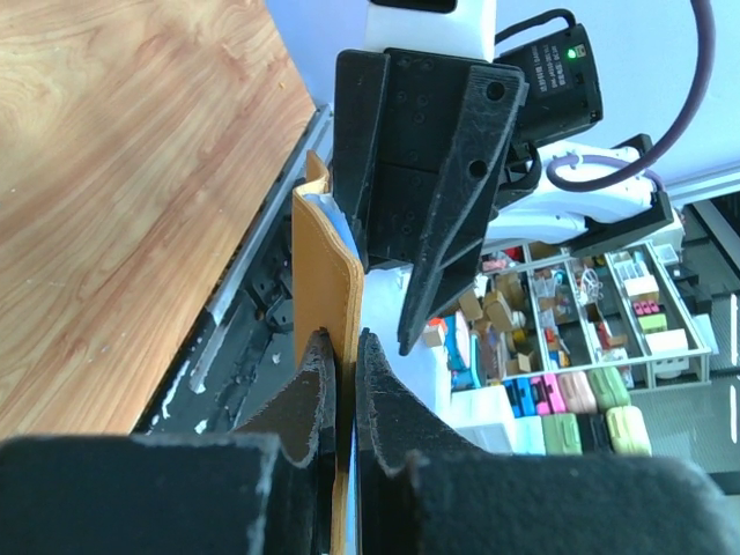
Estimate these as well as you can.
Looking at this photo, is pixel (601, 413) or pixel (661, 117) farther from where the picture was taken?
pixel (601, 413)

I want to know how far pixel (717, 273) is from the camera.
460.2 cm

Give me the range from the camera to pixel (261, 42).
57.7 cm

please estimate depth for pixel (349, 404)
9.0 cm

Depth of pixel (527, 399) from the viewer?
428.4 cm

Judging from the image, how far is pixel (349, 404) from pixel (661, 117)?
75.8 cm

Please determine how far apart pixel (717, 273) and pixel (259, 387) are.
530.0 cm

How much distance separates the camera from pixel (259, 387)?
40.6 cm

